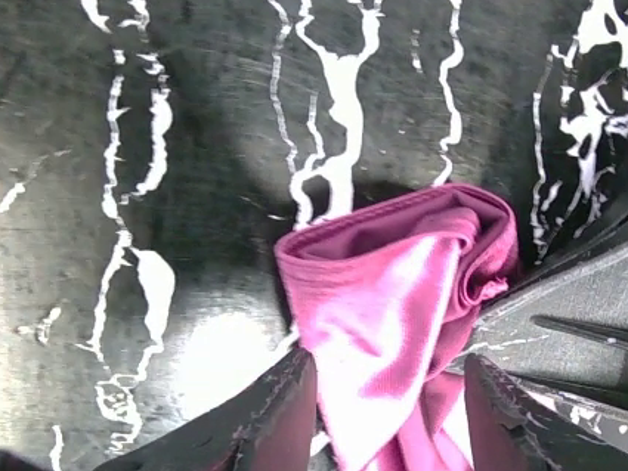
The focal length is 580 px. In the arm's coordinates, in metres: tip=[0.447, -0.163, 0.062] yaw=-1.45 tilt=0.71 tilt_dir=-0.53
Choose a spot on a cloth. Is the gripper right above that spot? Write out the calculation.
Cloth: pixel (387, 282)
Going straight down, the gripper lands at: (355, 333)
Gap right in the image: about 0.009 m
Gap up in the image: about 0.016 m
Image right, in the arm's axes = (cos(yaw), sin(yaw)) = (cos(-1.45), sin(-1.45)) = (0.121, -0.993)
Image up, in the arm's axes = (-sin(yaw), cos(yaw)) = (0.993, 0.121)
Move = gap right * image right + gap up * image up = 0.009 * (0.121, -0.993) + 0.016 * (0.993, 0.121) = (0.017, -0.007) m
New position = tip + move = (0.447, -0.163) + (0.017, -0.007) = (0.464, -0.170) m
Distance to move = sqrt(0.017^2 + (-0.007)^2) = 0.018 m
Lined up (within 0.02 m)? 0.018 < 0.02, so yes
